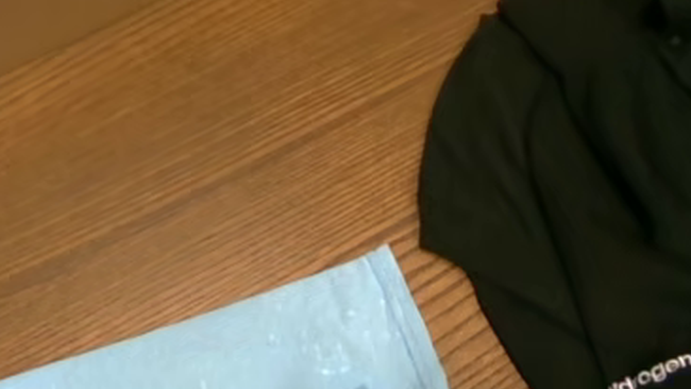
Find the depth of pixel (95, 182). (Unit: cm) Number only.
39.4
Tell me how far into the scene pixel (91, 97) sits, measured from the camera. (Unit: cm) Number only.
42.6
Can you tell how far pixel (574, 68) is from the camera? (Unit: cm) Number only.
42.9
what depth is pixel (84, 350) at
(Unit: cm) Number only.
34.3
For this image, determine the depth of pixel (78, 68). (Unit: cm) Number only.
43.8
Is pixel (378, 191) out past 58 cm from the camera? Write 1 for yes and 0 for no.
0
